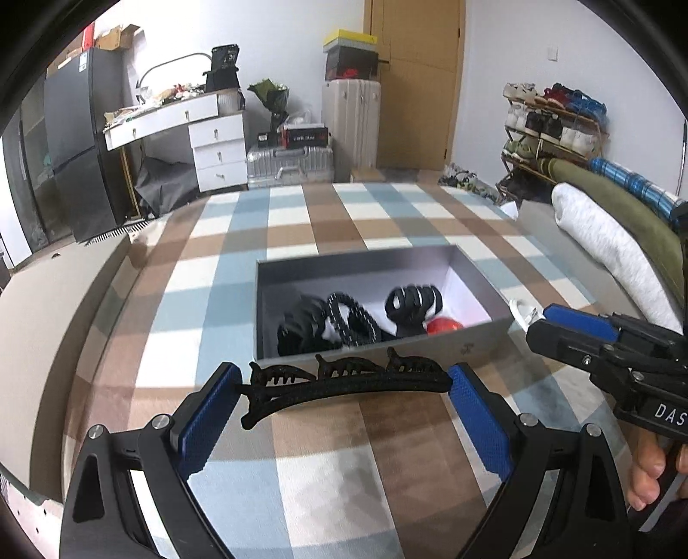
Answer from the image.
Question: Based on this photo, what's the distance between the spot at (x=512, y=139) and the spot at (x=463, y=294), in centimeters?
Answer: Approx. 171 centimeters

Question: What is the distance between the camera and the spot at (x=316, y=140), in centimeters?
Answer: Approx. 123 centimeters

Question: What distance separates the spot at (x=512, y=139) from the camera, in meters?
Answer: Approx. 1.23 meters

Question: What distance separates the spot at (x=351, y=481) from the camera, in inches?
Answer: Approx. 5 inches

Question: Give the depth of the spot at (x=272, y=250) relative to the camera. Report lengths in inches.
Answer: Approx. 13 inches

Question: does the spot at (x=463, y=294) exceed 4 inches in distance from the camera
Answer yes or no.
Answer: Yes

